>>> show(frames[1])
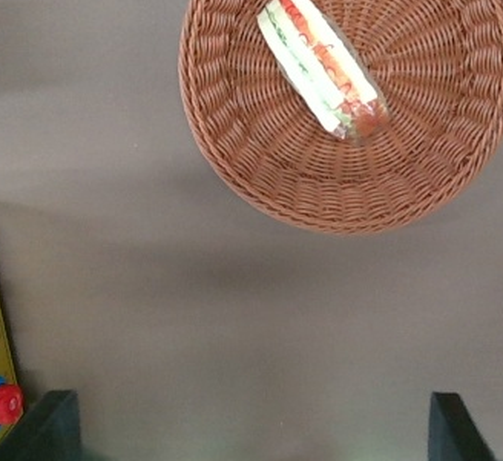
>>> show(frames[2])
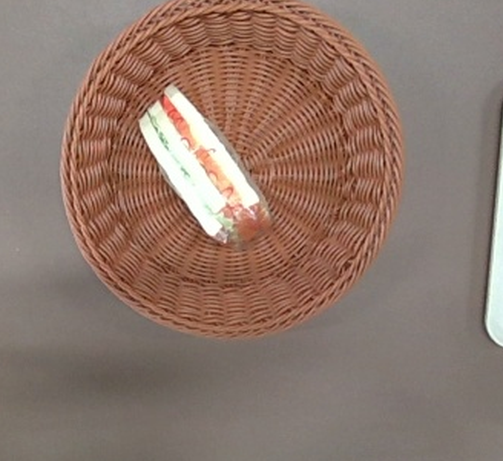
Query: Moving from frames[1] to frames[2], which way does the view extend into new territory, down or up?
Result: Up
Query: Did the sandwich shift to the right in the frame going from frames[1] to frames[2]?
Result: No
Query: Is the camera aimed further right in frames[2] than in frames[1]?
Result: Yes
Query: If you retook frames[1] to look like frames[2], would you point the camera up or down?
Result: Up
